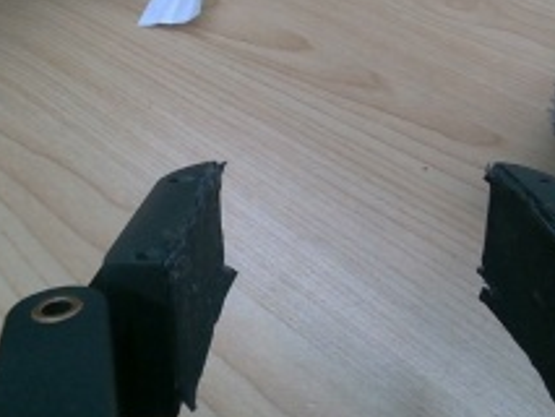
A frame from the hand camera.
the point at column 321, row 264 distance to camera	6.9 inches
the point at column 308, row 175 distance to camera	7.6 inches
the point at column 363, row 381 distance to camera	6.2 inches
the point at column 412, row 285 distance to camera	6.6 inches
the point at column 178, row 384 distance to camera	3.0 inches
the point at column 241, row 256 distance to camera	7.1 inches
